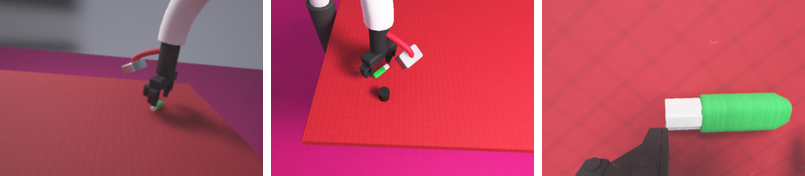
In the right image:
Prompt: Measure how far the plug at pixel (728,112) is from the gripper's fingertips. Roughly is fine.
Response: About 1 cm from the plug at pixel (728,112).

